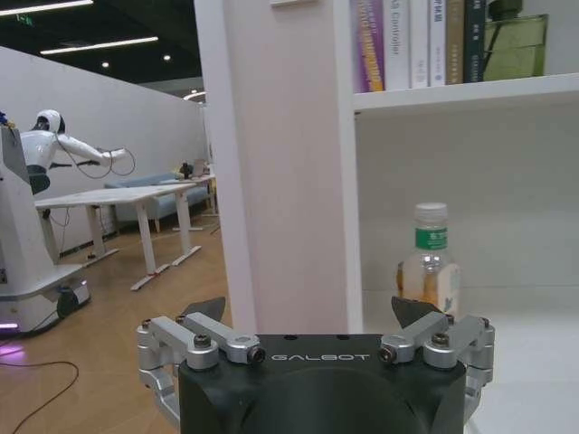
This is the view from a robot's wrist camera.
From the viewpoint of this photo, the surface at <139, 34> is 6.18m away.
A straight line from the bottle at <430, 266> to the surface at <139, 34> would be 7.19m long.
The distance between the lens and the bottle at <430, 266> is 0.46m.
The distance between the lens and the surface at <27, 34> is 6.10m.
